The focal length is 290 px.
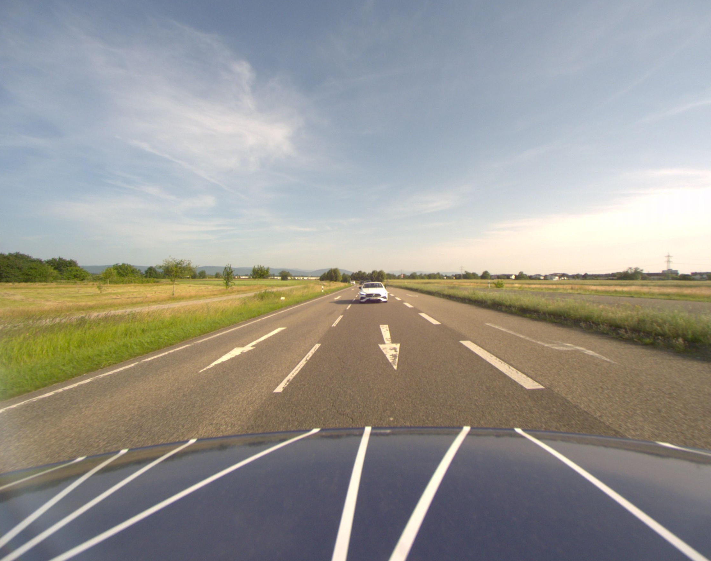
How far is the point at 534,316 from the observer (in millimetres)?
10246

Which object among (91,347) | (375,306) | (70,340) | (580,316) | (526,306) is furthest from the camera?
(375,306)

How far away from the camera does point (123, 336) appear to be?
8980 mm

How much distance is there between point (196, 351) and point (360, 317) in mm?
6697

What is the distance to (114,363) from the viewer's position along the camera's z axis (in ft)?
21.4

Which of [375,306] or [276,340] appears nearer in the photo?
[276,340]

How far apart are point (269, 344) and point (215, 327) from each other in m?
3.62

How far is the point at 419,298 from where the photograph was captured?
906 inches

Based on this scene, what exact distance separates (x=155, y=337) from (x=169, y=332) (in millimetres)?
1308

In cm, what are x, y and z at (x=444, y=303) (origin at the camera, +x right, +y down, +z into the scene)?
(564, 144, 1817)

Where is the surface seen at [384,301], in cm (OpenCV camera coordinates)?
(209, 152, 2059)

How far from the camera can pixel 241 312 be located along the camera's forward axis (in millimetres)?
17038

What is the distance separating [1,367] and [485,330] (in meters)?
11.4

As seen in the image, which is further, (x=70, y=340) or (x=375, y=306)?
(x=375, y=306)

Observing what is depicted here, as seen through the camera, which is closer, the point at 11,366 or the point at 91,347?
the point at 11,366

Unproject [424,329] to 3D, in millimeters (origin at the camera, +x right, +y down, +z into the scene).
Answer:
(2242, 1608, 9351)

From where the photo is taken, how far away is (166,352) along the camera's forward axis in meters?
7.82

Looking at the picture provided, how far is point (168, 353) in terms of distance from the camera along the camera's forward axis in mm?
7781

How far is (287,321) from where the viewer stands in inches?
503

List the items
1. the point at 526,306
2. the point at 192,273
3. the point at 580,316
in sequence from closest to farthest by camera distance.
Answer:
the point at 580,316 < the point at 526,306 < the point at 192,273

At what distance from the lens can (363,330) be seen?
31.8ft

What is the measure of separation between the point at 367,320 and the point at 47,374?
892 centimetres

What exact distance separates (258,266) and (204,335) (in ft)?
175
